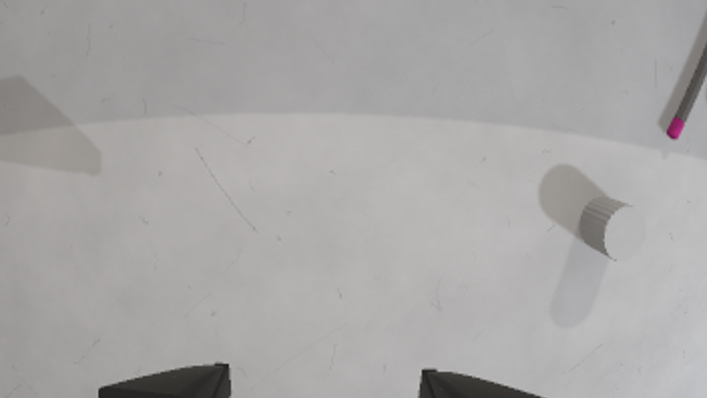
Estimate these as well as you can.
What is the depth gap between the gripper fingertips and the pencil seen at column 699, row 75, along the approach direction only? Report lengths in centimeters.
10.0
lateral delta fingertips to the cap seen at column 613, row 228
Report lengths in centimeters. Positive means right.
16.5
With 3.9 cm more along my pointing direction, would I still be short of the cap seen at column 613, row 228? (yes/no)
Yes.
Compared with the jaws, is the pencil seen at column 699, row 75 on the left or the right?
right
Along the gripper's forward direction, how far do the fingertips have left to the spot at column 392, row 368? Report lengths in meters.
0.114
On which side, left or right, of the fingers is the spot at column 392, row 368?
right
